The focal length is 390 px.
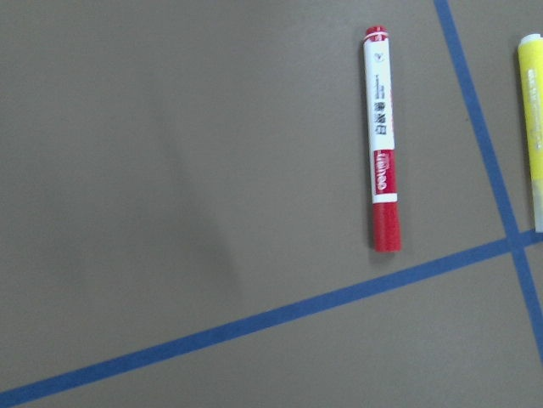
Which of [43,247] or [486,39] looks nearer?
[43,247]

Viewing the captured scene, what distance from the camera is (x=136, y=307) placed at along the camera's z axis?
242 millimetres

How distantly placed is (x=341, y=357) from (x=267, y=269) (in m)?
0.072

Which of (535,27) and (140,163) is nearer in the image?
(140,163)

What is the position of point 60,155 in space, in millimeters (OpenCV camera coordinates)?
(-131, -31, 244)

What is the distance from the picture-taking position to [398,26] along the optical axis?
26.2 cm

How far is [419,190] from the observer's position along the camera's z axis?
258mm

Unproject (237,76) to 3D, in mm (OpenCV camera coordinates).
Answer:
(-22, -83, 253)

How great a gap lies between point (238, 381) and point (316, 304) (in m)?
0.067

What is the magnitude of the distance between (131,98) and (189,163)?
0.181ft

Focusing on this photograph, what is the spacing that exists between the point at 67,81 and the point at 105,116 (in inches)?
1.27

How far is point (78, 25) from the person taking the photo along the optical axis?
9.77 inches

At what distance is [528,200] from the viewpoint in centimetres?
26.2

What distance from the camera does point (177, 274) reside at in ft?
0.803

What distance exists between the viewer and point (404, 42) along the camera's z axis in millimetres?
262

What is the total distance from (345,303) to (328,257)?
1.23 inches

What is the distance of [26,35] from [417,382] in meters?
0.330

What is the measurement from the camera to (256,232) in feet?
0.818

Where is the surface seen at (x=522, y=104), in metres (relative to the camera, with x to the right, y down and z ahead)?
(0.169, -0.068, 0.265)

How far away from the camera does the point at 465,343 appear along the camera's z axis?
25.3cm
